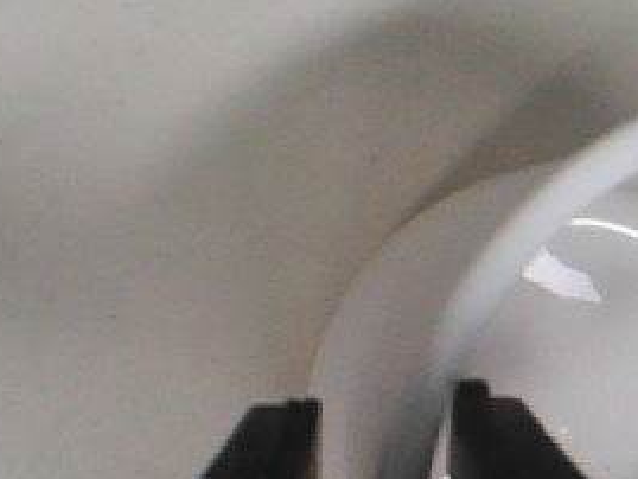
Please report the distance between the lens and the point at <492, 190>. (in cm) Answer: 19.0 centimetres
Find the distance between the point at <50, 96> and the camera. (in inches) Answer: 7.2 inches
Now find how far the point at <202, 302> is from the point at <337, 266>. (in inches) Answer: 0.9 inches
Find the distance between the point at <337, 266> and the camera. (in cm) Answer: 19.0 centimetres
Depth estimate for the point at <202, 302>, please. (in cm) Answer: 18.6 centimetres
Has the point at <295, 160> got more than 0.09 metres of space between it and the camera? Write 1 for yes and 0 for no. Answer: 1
